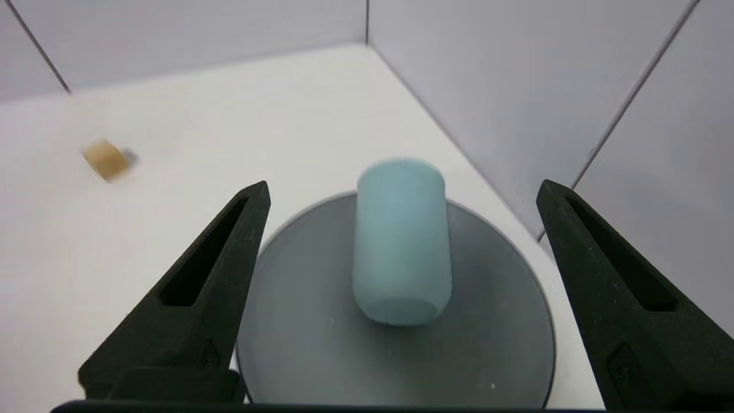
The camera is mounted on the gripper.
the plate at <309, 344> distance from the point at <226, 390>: 24 cm
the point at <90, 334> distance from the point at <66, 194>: 17 cm
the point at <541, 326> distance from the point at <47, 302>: 41 cm
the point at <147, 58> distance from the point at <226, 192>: 26 cm
